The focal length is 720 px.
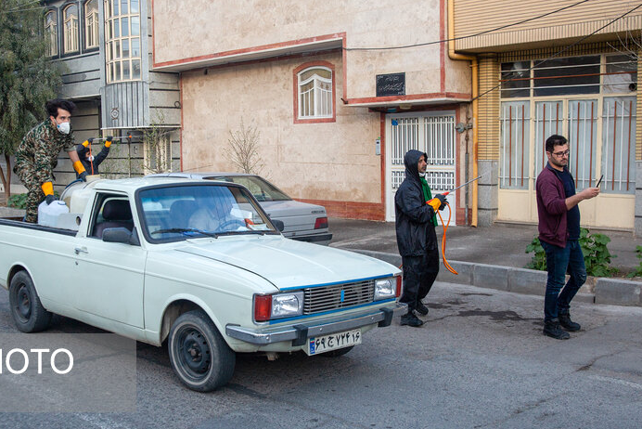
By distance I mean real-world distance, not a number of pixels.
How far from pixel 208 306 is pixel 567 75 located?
1010 centimetres

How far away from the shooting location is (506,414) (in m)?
4.94

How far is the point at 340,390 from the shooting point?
5384 mm

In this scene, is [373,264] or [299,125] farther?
[299,125]

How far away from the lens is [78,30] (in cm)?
2284

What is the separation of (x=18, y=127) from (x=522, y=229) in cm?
1479

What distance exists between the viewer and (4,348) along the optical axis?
251 inches

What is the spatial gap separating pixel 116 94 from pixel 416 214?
15540 millimetres

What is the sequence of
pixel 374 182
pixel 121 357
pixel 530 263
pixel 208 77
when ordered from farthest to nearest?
pixel 208 77, pixel 374 182, pixel 530 263, pixel 121 357

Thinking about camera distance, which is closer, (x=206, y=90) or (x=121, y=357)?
(x=121, y=357)

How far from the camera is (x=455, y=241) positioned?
12495mm

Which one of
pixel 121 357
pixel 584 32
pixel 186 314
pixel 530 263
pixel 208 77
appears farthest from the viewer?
pixel 208 77

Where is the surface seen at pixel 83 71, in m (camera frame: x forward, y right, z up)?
(22.64, -7.64, 4.60)

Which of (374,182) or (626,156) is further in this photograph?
(374,182)

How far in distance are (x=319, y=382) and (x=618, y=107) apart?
30.3ft

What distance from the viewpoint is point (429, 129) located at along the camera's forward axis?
14693 mm

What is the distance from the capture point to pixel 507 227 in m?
13.9

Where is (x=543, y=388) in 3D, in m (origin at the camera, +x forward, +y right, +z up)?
(5.50, 1.64, -1.29)

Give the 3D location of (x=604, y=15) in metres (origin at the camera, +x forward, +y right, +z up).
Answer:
(11.59, 4.46, 3.14)

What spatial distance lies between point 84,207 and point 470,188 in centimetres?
924

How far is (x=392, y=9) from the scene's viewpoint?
14154 millimetres

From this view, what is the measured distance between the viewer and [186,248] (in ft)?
18.0

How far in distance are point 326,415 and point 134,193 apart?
93.4 inches
